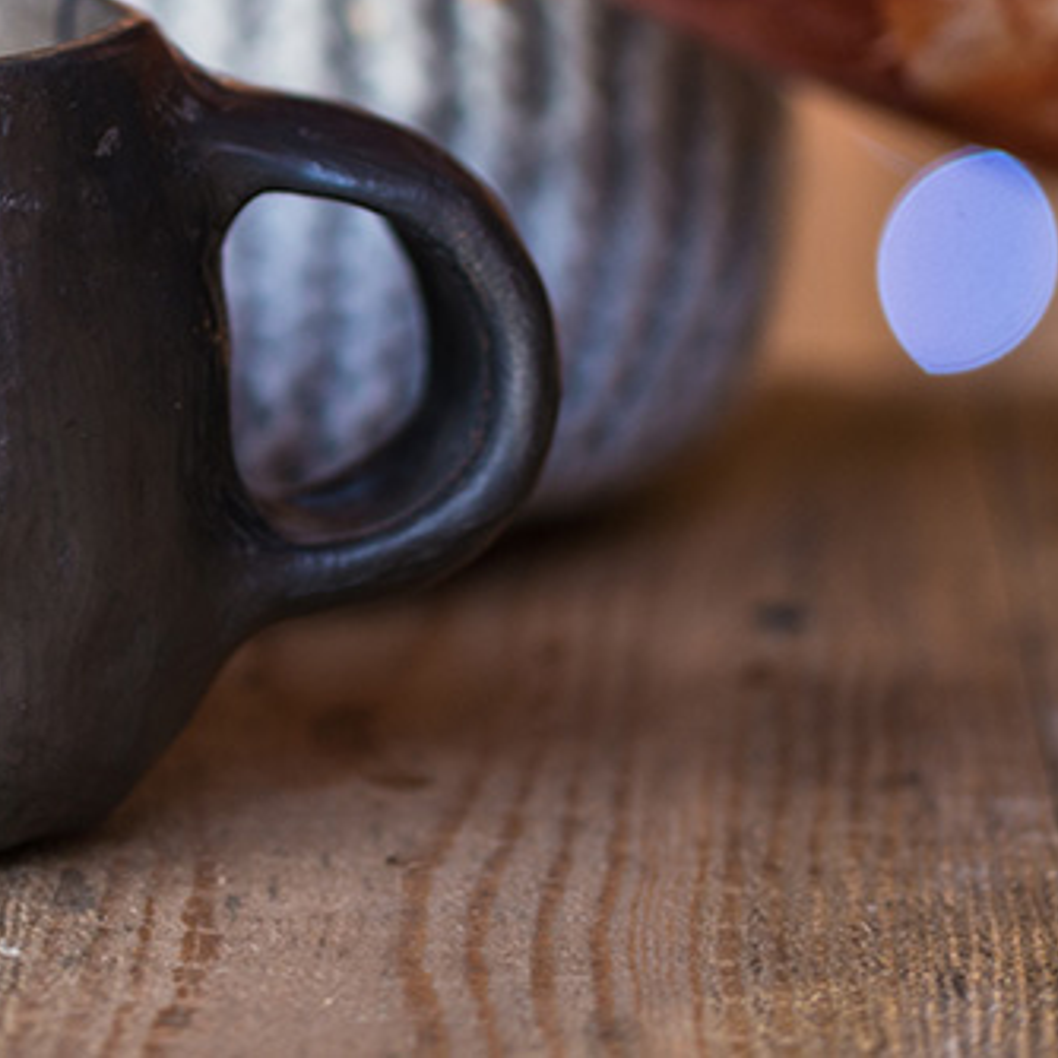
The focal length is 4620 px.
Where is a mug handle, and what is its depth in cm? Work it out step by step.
Pixel: (467, 350)
Edges: (353, 109), (435, 578)
Apparent size = sqrt((435 - 353)**2 + (578 - 109)**2) = 476 px
Actual size ~ 5.2 cm
Distance = focal length * actual size / apparent size = 4620 * 5.2 / 476 = 50.5 cm
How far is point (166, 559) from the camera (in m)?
0.49
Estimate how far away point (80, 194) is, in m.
0.48
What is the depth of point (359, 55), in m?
0.61
